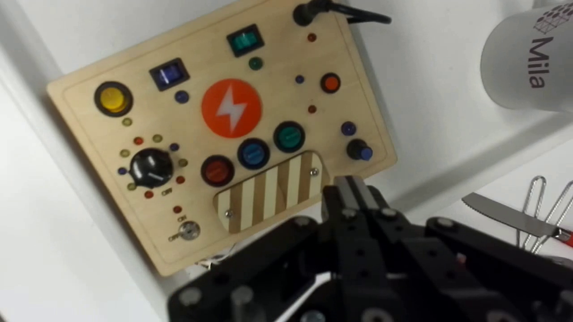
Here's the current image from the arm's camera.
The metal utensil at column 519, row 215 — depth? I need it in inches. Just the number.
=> 12.3
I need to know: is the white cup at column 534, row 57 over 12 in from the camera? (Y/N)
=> N.
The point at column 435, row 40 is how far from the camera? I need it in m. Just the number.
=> 0.265
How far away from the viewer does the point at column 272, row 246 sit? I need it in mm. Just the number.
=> 106
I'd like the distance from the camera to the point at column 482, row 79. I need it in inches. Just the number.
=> 10.9
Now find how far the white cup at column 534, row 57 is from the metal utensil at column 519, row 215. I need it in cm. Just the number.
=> 15.9
